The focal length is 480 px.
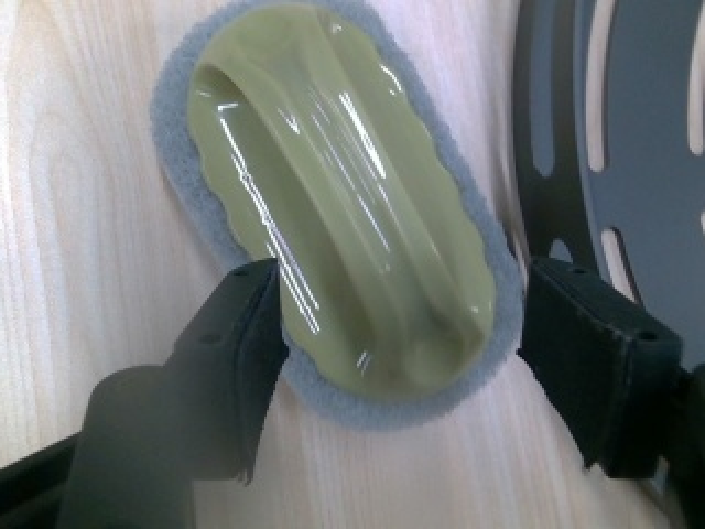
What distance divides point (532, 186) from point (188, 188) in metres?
0.107

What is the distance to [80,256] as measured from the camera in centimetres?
15.6

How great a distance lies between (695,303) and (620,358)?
138 millimetres

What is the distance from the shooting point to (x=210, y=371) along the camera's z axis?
6.7cm

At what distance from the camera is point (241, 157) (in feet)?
0.379

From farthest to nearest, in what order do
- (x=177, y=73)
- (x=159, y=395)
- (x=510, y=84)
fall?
1. (x=510, y=84)
2. (x=177, y=73)
3. (x=159, y=395)

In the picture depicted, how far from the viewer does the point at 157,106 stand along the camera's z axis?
141mm

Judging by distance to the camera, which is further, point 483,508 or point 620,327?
point 483,508

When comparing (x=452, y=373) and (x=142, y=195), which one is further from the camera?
(x=142, y=195)

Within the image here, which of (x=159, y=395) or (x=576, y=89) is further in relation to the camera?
(x=576, y=89)

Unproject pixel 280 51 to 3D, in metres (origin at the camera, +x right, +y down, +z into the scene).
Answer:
(-0.014, -0.042, 0.094)

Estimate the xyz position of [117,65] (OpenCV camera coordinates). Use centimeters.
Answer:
(-7.6, -6.4, 15.5)

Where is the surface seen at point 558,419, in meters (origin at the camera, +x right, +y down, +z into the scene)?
(0.075, 0.056, 0.172)

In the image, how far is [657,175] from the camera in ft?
0.562

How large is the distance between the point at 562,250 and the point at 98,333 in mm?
152

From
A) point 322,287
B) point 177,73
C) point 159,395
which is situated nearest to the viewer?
point 159,395

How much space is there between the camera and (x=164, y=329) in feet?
0.522

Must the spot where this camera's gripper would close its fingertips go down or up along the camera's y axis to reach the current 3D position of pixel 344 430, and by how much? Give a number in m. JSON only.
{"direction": "down", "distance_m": 0.051}

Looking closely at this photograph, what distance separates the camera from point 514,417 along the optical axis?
170 millimetres

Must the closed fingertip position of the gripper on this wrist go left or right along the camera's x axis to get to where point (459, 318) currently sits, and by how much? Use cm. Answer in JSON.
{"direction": "right", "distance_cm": 1.8}

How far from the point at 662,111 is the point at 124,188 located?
190 millimetres

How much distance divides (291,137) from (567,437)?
5.82 inches

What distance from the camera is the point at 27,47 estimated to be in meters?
0.152

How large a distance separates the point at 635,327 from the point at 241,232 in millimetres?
96

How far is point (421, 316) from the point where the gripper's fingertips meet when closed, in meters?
0.019

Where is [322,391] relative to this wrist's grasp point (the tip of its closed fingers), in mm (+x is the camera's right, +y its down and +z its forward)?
(-20, 32, 32)

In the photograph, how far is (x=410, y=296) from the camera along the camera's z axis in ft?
0.412
